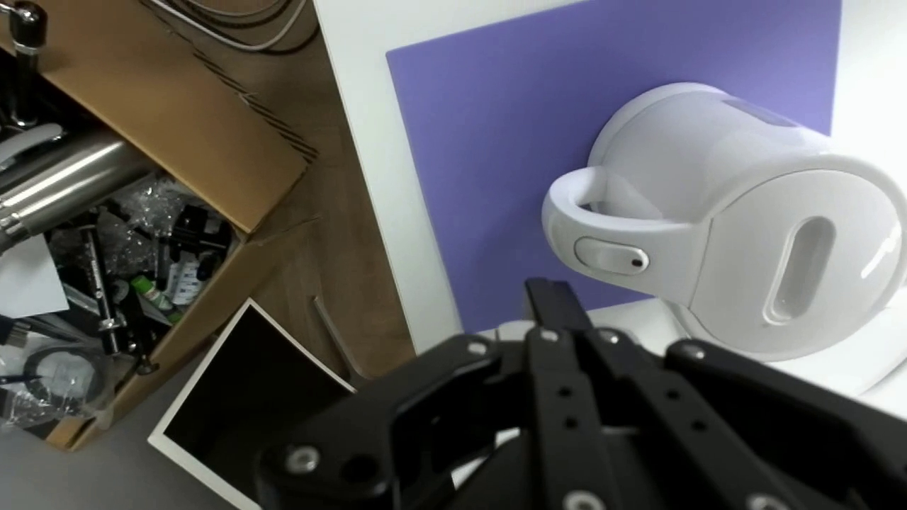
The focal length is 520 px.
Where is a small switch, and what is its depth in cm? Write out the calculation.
Pixel: (621, 259)
Edge pixels: (574, 249), (648, 264)
Apparent span = √((648 − 574)² + (264 − 249)²) = 76 px
Real span ≈ 3.8 cm
Depth = focal length × real span ÷ apparent span = 520 × 3.8 ÷ 76 = 26.0 cm
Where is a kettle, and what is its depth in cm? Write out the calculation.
Pixel: (719, 214)
Edge pixels: (679, 321), (789, 120)
Apparent span = √((789 − 679)² + (321 − 120)²) = 229 px
Real span ≈ 12.1 cm
Depth = focal length × real span ÷ apparent span = 520 × 12.1 ÷ 229 = 27.5 cm
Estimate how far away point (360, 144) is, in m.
0.424
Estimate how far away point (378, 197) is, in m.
0.443
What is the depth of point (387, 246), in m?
0.464
